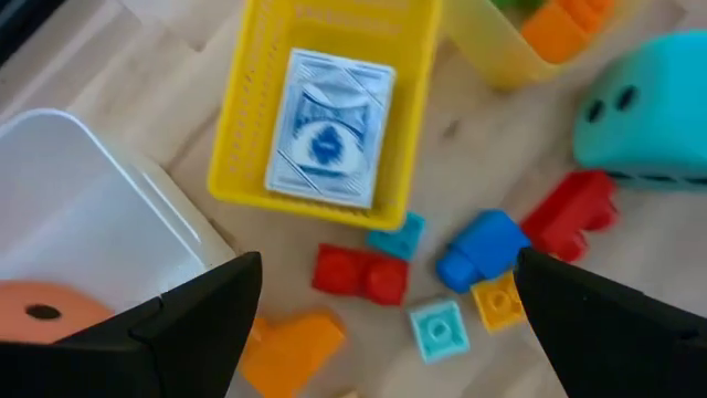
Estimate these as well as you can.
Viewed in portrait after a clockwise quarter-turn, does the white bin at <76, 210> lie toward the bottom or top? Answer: top
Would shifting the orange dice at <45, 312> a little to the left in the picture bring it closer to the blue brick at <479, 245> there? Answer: no
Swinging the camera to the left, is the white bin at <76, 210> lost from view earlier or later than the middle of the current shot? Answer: later
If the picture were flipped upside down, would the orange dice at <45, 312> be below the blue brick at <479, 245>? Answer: no
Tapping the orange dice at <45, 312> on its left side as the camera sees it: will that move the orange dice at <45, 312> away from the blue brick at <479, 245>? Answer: no
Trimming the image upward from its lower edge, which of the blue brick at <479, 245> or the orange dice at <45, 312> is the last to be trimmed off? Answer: the blue brick
